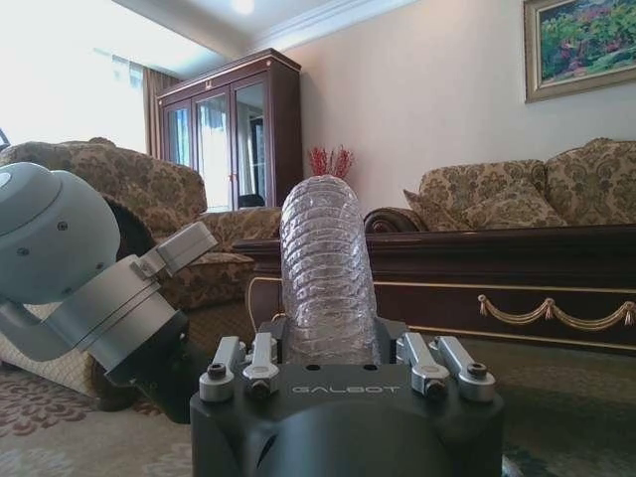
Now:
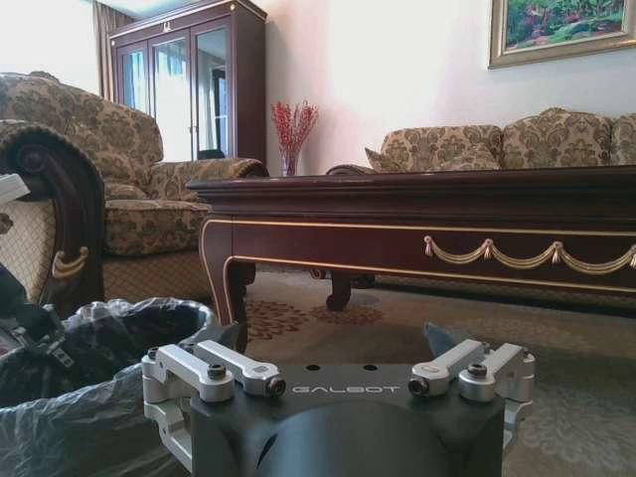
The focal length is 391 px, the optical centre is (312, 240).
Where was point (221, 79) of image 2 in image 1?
[258, 128]
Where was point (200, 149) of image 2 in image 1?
[240, 195]
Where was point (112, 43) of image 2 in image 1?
[160, 102]
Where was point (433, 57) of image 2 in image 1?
[467, 95]
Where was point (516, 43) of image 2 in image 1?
[552, 76]
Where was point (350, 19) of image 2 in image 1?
[381, 65]
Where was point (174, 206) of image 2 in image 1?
[219, 259]
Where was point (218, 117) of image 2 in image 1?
[256, 164]
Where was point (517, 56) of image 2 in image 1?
[555, 88]
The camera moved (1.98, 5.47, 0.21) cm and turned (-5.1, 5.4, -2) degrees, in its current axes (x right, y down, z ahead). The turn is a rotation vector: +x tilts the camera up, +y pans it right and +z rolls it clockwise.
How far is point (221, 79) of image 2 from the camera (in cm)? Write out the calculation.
In image 1: (258, 128)
Lens distortion: small
Corrected for the turn = (258, 128) rotated by (5.1, -5.4, 2) degrees = (222, 84)
Disparity in y = 84 - 79 = 5 px, too small to triangulate
Estimated depth ≈ 318.6 cm
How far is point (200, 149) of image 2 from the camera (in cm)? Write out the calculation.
In image 1: (240, 195)
Lens distortion: small
Corrected for the turn = (240, 195) rotated by (5.1, -5.4, 2) degrees = (202, 155)
Disparity in y = 155 - 149 = 6 px, too small to triangulate
Estimated depth ≈ 336.3 cm
